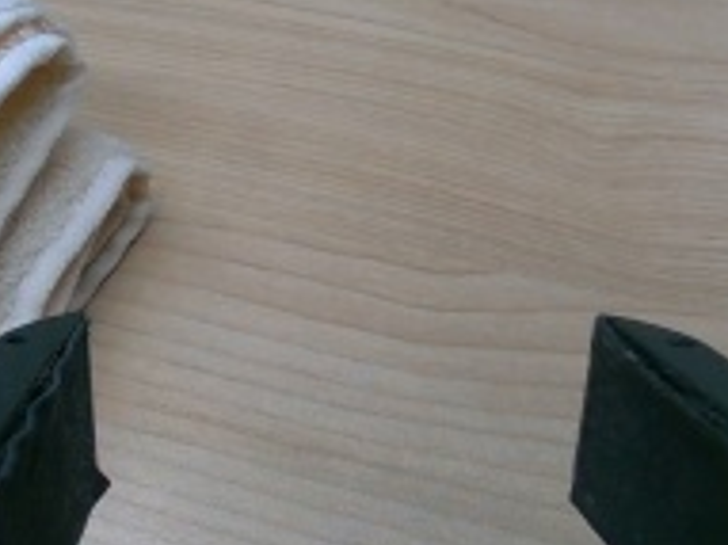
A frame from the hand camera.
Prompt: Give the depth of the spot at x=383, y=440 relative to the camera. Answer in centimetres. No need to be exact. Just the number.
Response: 15

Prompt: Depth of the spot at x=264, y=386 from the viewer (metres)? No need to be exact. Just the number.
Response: 0.16

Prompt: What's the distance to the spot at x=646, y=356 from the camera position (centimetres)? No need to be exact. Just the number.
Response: 9

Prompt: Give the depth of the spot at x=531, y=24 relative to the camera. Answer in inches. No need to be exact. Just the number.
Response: 9

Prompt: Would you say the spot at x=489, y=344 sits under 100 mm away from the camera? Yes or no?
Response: No

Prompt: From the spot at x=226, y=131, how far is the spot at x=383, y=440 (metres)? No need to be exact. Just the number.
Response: 0.10

